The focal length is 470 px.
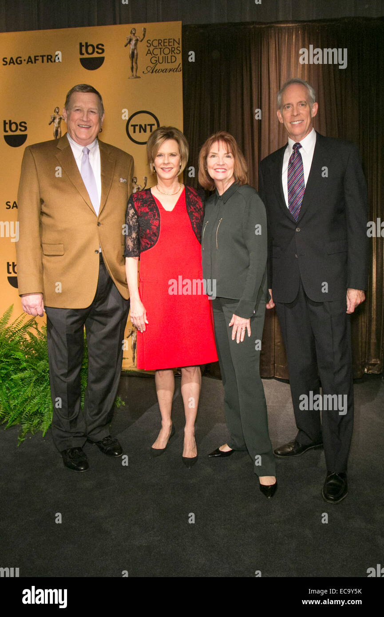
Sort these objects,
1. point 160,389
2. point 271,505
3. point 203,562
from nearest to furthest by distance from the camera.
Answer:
point 203,562 < point 271,505 < point 160,389

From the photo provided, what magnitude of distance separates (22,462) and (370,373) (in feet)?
10.6

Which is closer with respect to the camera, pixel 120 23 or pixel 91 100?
pixel 91 100

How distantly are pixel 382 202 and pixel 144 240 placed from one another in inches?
111

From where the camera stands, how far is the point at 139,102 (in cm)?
450

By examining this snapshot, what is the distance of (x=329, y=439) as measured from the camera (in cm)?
240

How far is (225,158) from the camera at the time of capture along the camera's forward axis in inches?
93.4

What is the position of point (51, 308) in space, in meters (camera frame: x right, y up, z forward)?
(-0.81, 0.00, 2.69)

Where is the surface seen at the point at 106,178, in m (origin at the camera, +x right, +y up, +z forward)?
(-0.49, 0.75, 2.69)

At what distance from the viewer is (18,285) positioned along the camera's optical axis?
8.34 feet

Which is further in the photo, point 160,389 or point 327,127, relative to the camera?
point 327,127

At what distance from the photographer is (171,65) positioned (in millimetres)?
4391

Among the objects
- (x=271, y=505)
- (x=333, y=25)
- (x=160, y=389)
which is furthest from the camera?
(x=333, y=25)

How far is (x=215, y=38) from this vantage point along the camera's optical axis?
4.33 metres

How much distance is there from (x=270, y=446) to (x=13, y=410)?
1960 millimetres

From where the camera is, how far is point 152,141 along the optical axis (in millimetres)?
2523

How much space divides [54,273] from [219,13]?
126 inches

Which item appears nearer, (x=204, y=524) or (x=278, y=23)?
(x=204, y=524)

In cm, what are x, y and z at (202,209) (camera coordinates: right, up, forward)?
(6, 55, 261)

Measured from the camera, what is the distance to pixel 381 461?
2.75m

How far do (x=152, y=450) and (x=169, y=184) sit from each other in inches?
61.4

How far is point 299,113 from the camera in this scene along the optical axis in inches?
94.9

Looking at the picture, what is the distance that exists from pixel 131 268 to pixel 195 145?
2.39 metres
